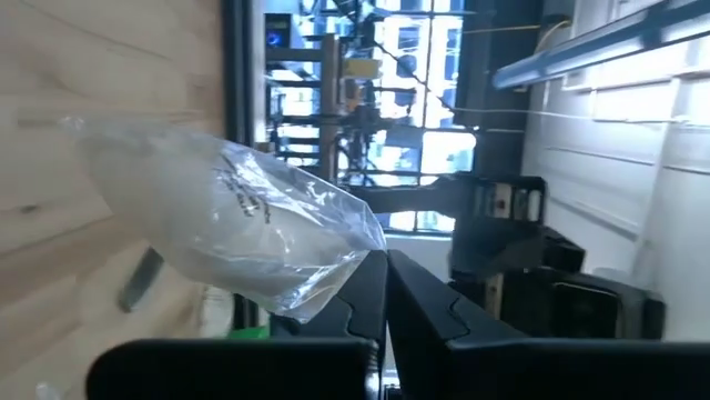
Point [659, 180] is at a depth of two hundred seventy-six centimetres.
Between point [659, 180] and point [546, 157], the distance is one hundred seventy-two centimetres.
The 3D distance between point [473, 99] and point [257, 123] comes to four hundred twenty-four centimetres.
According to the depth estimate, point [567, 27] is three hundred ninety-four centimetres from the camera.
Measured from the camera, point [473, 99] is four hundred forty centimetres away.
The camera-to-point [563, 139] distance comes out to four hundred ten centimetres.
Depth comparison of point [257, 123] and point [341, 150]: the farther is point [341, 150].
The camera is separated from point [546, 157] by four hundred forty-three centimetres.
